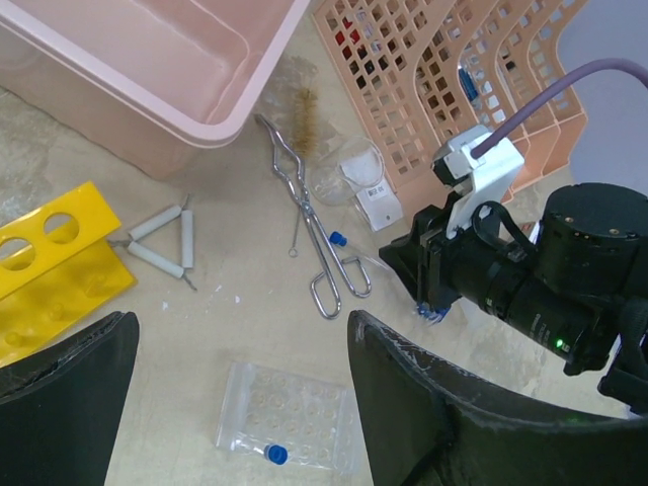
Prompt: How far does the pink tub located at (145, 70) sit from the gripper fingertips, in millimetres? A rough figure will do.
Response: Around 373 mm to the pink tub.

